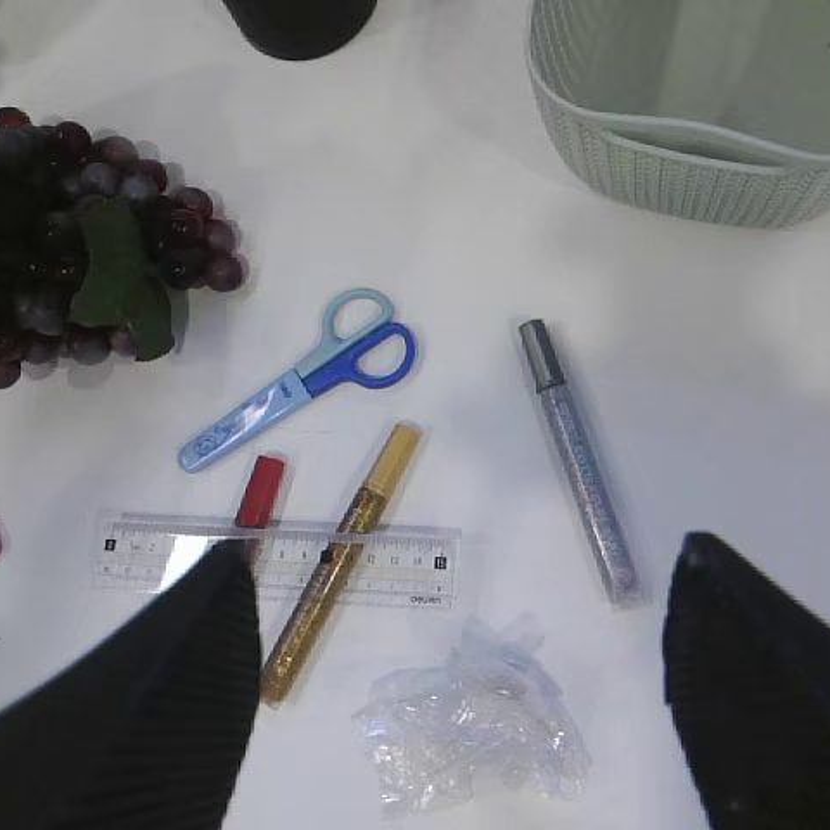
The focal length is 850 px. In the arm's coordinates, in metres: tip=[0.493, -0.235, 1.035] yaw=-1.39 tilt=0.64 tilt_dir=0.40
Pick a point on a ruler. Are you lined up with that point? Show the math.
Ruler: pixel (280, 557)
Where the gripper would land if lowered vertically: (539, 554)
Offset right in the picture ≈ -0.113 m
Offset up in the picture ≈ -0.001 m
Picture right, in the arm's axes = (cos(yaw), sin(yaw)) = (cos(-1.39), sin(-1.39)) = (0.180, -0.984)
Picture up, in the arm's axes = (-sin(yaw), cos(yaw)) = (0.984, 0.180)
Move = offset right × picture right + offset up × picture up = -0.113 × (0.180, -0.984) + (-0.001) × (0.984, 0.180) = (-0.021, 0.111) m
Target = tip + move = (0.493, -0.235) + (-0.021, 0.111) = (0.472, -0.124) m
Length of the move = √((-0.021)² + 0.111²) = 0.113 m
Lined up (within 0.02 m)? 0.113 ≥ 0.02, so no
